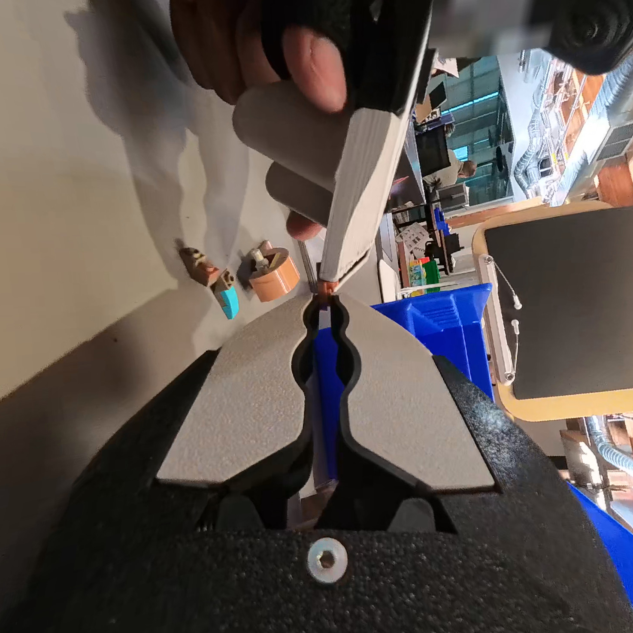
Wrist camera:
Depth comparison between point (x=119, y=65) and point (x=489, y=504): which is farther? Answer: point (x=119, y=65)
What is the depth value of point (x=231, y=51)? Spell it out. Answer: one hundred forty-five millimetres
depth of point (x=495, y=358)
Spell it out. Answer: five hundred fifty-two millimetres
